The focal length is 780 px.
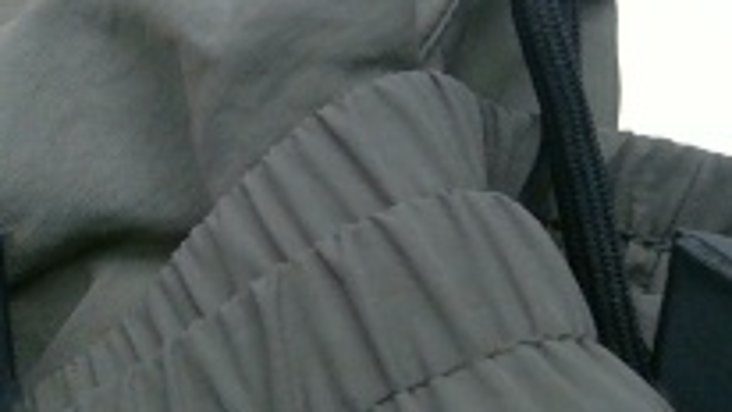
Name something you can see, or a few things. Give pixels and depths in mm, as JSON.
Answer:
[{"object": "gathered waistband", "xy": [371, 296], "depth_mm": 73}]

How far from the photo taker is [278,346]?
0.074 metres

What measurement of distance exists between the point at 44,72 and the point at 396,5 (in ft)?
0.154

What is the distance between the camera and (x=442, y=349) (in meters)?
0.071

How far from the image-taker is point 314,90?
0.088m

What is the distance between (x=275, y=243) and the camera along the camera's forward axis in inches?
3.15

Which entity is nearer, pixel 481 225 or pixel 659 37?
pixel 481 225

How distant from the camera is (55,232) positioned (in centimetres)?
9.5

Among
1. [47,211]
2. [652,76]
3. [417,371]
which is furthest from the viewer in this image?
[652,76]

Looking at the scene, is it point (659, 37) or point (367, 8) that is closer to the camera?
point (367, 8)

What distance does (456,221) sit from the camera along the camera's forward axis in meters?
0.076

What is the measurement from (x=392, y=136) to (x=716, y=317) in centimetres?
3.8

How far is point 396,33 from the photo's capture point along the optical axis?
89 mm

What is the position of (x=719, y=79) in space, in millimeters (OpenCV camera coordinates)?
(102, -37, 240)

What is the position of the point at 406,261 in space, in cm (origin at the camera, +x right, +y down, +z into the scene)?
(0.4, 0.5, 7.4)

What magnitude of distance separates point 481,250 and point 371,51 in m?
0.028

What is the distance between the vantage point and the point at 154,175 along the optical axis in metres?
0.097

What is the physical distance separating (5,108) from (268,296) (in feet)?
0.159
